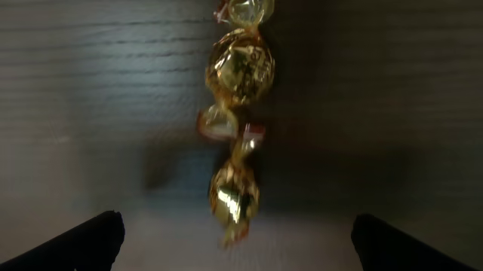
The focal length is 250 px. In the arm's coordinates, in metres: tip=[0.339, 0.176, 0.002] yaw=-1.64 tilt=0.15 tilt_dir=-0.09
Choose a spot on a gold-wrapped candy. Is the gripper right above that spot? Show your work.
Gold-wrapped candy: at (234, 188)
Spot straight below the gripper: (240, 213)
Error right in the image ≈ -0.003 m
Error up in the image ≈ 0.012 m
Image right, in the arm's axes = (cos(yaw), sin(yaw)) = (cos(-1.64), sin(-1.64)) = (-0.069, -0.998)
Image up, in the arm's axes = (-sin(yaw), cos(yaw)) = (0.998, -0.069)
Move = error right × image right + error up × image up = -0.003 × (-0.069, -0.998) + 0.012 × (0.998, -0.069) = (0.012, 0.002) m
New position = tip + move = (0.339, 0.176) + (0.012, 0.002) = (0.351, 0.178) m
Distance to move = √(0.012² + 0.002²) = 0.012 m
Lined up (within 0.02 m)? 0.012 < 0.02, so yes
